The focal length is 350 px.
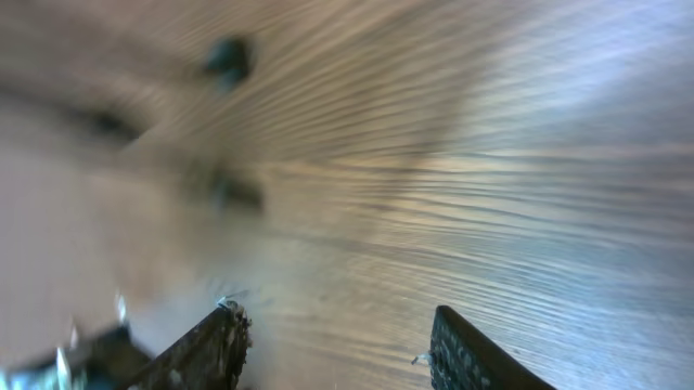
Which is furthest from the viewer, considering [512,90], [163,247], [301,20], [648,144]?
[163,247]

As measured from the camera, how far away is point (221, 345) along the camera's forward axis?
73 mm

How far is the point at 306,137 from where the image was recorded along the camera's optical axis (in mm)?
316

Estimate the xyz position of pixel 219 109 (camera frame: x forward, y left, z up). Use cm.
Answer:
(39.3, 13.9, 9.3)

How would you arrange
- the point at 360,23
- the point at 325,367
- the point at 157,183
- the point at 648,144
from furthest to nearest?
1. the point at 157,183
2. the point at 325,367
3. the point at 360,23
4. the point at 648,144

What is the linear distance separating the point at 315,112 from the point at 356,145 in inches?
1.99

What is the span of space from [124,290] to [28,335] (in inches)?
7.51

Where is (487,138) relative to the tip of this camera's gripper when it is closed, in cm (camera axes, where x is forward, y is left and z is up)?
(12.0, -8.8, 6.9)

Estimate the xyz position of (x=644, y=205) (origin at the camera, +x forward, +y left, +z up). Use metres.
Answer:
(0.174, -0.150, -0.006)

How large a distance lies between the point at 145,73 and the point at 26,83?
46.6 centimetres

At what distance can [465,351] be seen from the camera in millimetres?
70

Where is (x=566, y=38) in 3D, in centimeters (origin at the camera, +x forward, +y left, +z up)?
(17.8, -11.4, 7.9)

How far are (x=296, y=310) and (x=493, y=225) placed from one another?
0.247 m

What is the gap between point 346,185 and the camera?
0.299 m

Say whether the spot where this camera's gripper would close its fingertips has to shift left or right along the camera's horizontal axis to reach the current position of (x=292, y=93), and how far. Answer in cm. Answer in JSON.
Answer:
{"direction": "left", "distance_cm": 4.6}

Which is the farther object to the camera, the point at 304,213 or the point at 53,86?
the point at 53,86

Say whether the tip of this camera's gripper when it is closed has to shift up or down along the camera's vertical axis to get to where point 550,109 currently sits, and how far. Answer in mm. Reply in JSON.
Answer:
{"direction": "up", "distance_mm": 80}

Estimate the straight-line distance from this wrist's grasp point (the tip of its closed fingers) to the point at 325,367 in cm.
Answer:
32.6

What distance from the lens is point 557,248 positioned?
0.670 feet

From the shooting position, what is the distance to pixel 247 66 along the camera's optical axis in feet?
1.131

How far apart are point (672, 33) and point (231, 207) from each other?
402 mm

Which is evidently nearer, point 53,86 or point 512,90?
point 512,90

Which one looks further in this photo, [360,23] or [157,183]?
[157,183]

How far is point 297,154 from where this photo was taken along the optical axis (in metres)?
0.328

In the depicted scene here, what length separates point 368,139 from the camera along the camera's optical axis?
0.895 feet

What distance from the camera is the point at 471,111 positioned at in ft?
0.714
